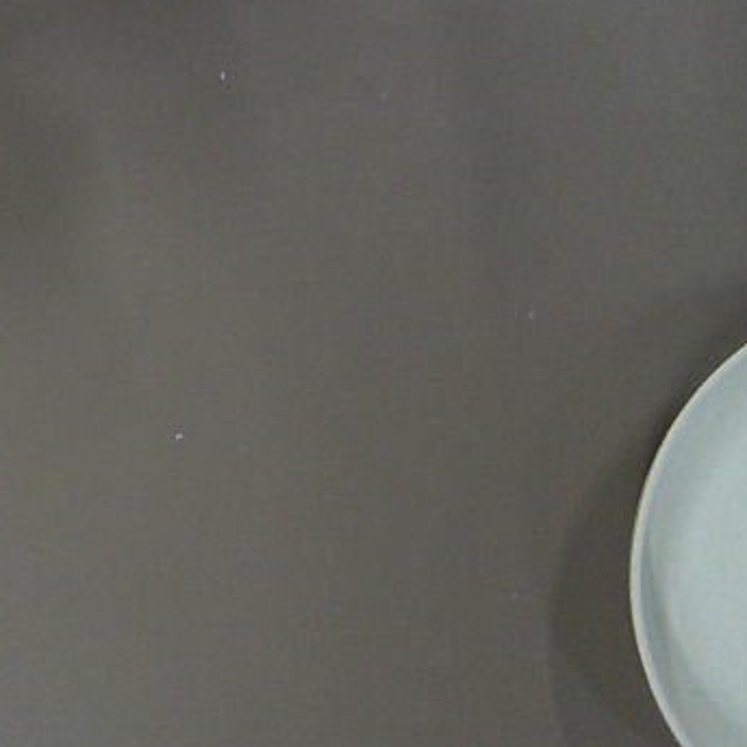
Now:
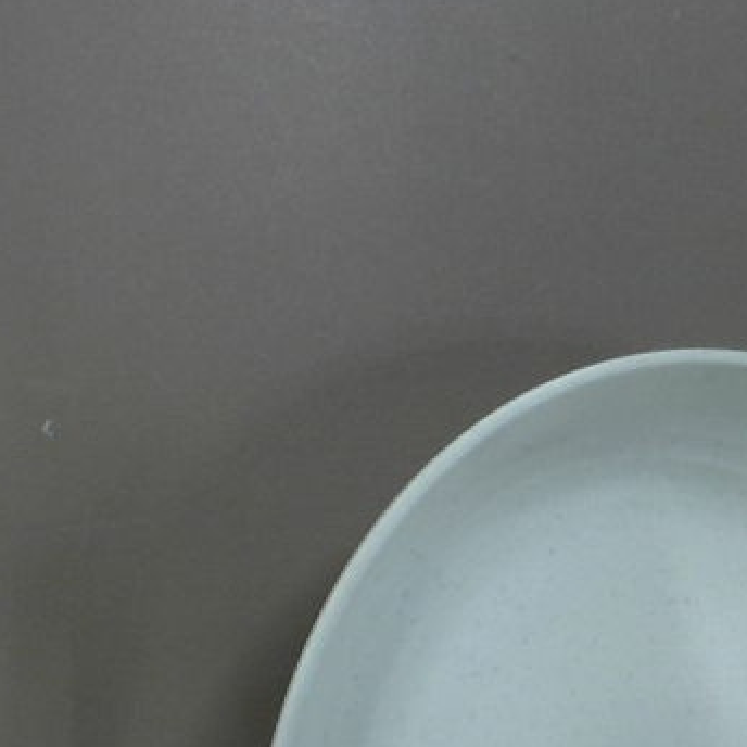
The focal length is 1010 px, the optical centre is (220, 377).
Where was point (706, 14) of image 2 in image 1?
out of view
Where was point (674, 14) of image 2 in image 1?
out of view
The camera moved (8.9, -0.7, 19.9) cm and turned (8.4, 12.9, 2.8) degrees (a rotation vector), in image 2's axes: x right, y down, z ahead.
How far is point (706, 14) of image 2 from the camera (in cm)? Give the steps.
In image 1: out of view, so can't triangulate
Depth: about 25.1 cm
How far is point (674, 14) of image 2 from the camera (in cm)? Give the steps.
In image 1: out of view, so can't triangulate
Depth: about 24.8 cm
